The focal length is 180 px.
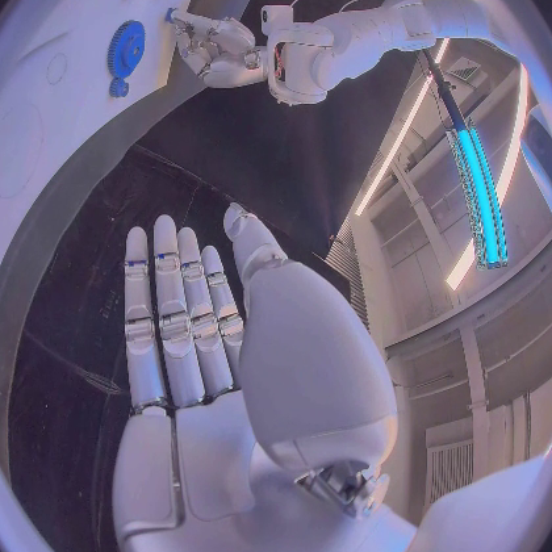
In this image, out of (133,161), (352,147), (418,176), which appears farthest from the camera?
(418,176)

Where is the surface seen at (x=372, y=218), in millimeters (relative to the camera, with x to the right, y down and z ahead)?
(1737, -827, 2880)

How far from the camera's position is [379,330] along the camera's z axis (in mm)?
1640

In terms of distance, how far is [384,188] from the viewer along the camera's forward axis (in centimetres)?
280.3

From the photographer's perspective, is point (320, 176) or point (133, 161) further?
point (320, 176)

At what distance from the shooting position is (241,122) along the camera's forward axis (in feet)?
2.521

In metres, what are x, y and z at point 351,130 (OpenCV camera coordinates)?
(0.497, -0.758, 0.960)

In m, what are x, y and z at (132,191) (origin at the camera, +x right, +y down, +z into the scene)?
(-0.665, -0.324, 0.628)

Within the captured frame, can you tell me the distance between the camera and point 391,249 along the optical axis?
2679mm

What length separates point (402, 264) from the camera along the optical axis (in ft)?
8.231

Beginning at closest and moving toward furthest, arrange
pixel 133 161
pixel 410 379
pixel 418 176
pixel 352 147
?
pixel 133 161
pixel 352 147
pixel 410 379
pixel 418 176

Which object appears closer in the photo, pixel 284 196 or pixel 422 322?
pixel 284 196

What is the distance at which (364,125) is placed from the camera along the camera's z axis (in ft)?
3.161

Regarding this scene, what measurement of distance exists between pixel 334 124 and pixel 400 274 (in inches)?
94.34

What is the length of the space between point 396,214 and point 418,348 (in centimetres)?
192.5

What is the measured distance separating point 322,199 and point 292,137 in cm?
38.5

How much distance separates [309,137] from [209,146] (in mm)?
559

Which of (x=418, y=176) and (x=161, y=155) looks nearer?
(x=161, y=155)

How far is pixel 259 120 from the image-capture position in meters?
0.789

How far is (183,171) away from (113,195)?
14.15 inches

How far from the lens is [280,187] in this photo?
0.992 meters

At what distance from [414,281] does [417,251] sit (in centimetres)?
42.3

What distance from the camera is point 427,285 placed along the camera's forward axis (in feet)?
6.707
